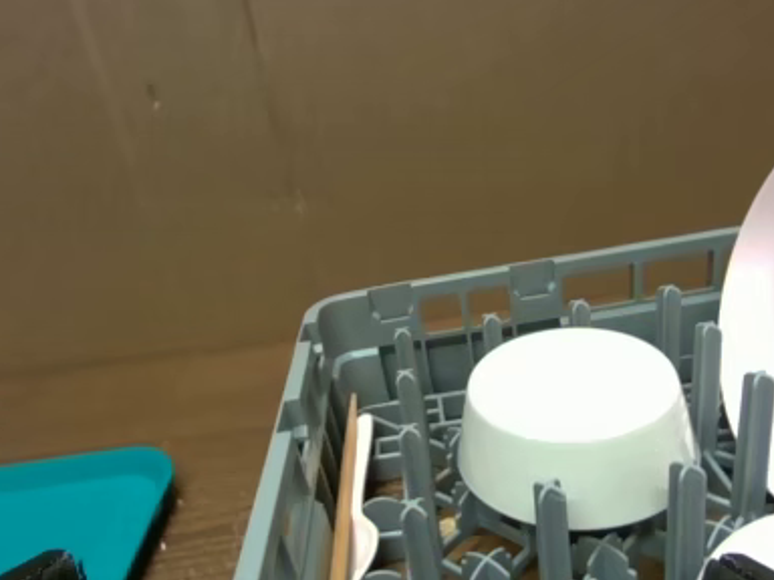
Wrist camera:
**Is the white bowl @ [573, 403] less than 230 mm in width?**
yes

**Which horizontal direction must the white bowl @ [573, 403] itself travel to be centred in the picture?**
left

